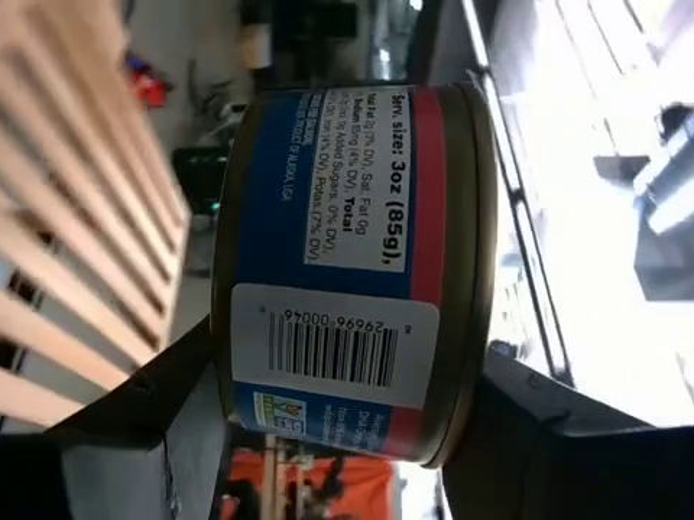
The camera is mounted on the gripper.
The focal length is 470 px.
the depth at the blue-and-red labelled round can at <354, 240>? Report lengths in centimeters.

7.7 cm

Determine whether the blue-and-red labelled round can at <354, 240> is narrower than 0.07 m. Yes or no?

yes

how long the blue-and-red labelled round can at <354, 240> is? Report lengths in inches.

2.8 in

